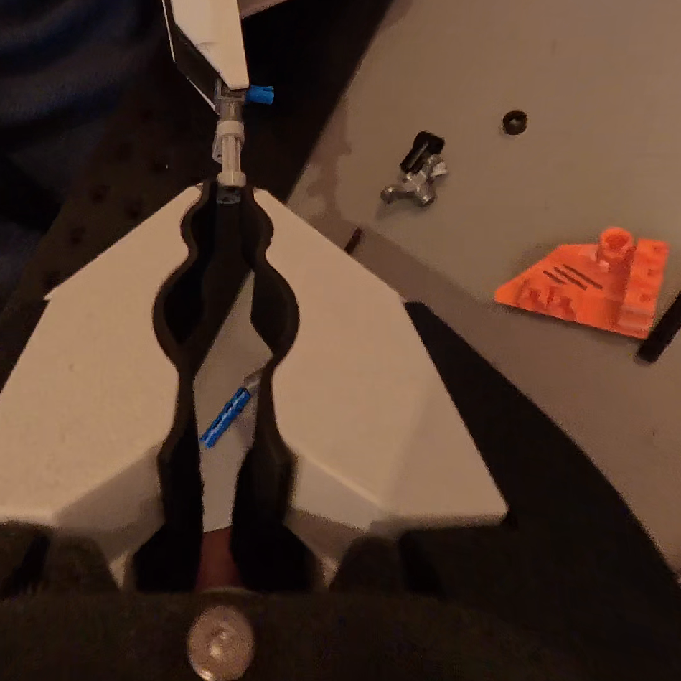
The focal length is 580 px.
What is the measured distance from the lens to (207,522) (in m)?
0.203

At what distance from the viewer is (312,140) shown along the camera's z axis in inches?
8.54

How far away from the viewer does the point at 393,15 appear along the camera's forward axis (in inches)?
8.90

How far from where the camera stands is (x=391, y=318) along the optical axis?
0.310 ft

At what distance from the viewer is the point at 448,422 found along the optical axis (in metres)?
0.081

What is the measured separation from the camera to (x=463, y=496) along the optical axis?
0.074 meters
